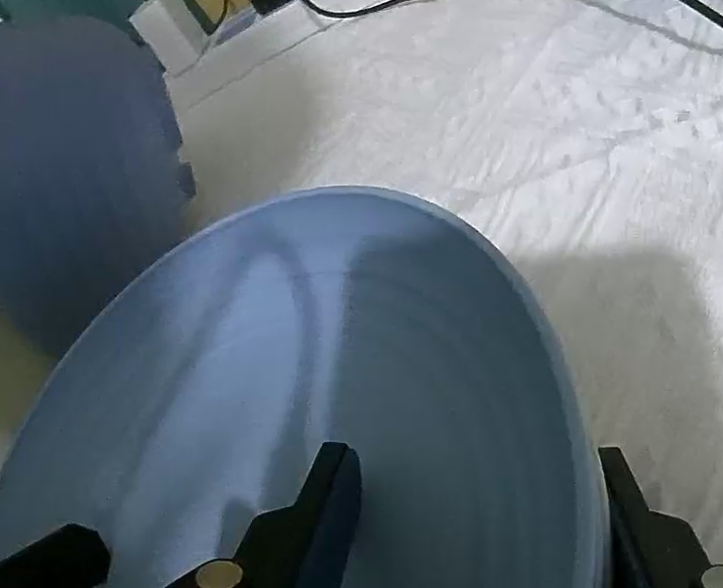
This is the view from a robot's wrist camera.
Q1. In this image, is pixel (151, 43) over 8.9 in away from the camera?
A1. yes

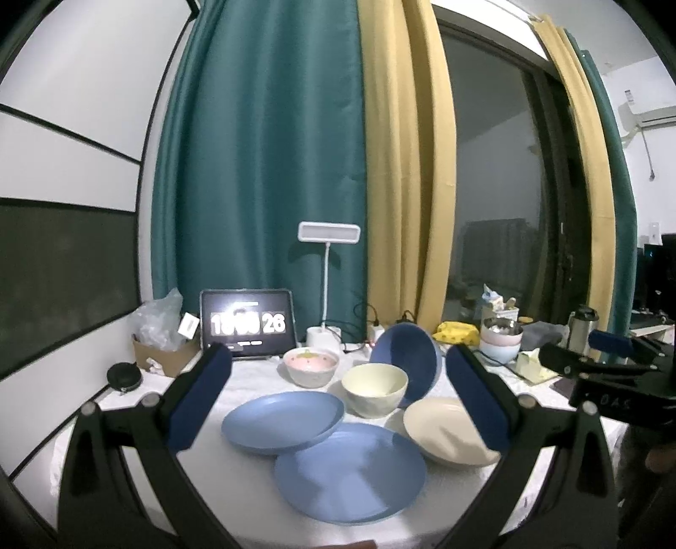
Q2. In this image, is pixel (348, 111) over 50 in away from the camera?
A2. no

